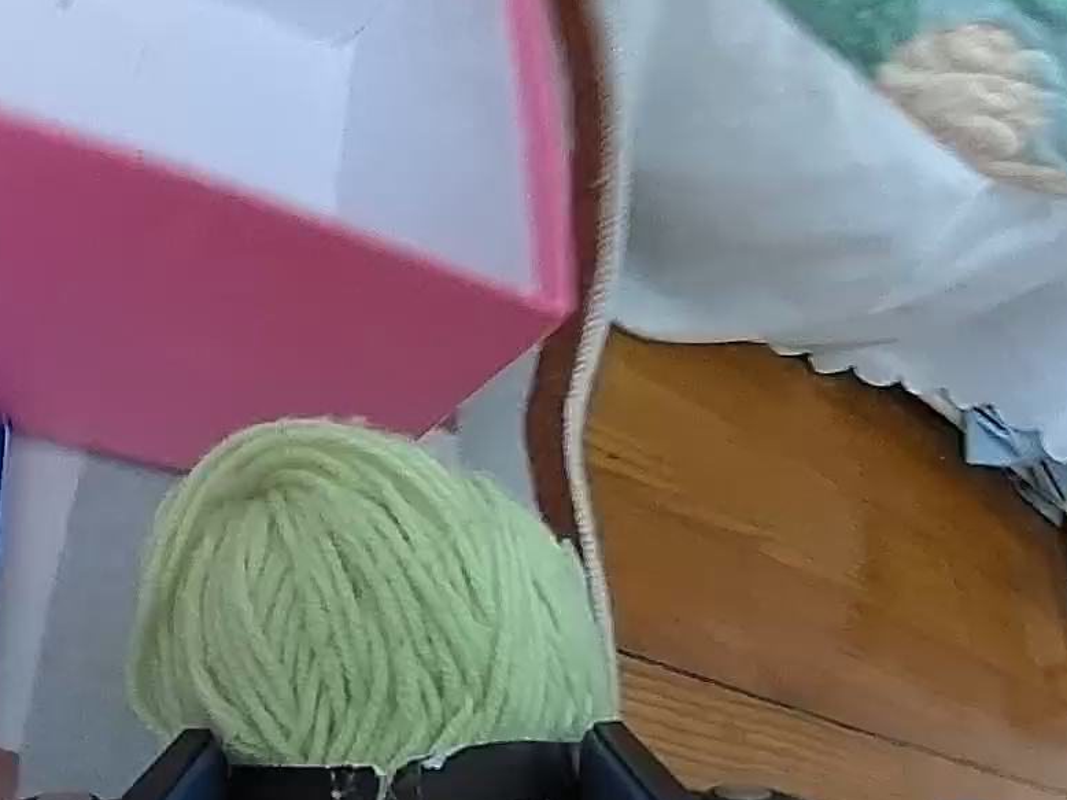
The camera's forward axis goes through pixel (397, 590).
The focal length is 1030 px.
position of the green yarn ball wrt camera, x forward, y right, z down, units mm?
(144, -7, 11)

